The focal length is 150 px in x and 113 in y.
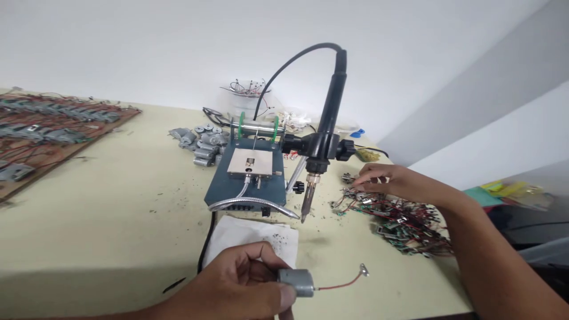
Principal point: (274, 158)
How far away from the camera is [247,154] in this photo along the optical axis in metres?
0.236

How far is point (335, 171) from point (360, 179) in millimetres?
77

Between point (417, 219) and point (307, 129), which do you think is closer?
point (417, 219)

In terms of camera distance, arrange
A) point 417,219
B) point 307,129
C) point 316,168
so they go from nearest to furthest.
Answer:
point 316,168
point 417,219
point 307,129

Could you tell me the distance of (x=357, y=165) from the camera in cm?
40.5

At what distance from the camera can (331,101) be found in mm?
132

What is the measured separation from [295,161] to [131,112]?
0.498m

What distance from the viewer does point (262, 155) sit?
240 mm

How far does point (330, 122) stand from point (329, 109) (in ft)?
0.052

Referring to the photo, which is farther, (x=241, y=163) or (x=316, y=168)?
(x=241, y=163)

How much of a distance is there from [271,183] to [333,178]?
0.616ft

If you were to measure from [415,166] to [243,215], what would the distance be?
1.884ft

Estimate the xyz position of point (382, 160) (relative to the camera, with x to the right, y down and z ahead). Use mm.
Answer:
(315, 9, 426)

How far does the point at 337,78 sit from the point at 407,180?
0.793 ft

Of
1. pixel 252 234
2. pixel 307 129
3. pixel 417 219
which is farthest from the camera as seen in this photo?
pixel 307 129

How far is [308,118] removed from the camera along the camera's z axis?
484 mm

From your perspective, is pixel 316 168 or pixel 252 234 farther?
pixel 252 234

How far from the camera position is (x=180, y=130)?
1.120 ft

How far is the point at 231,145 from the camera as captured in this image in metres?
0.285

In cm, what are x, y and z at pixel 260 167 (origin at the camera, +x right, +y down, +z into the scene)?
(-2.1, 1.8, 21.8)

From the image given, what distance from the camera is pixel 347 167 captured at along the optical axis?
15.48 inches

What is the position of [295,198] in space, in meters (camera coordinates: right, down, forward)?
(0.041, 0.106, 0.287)

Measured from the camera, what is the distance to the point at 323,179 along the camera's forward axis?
0.343 meters
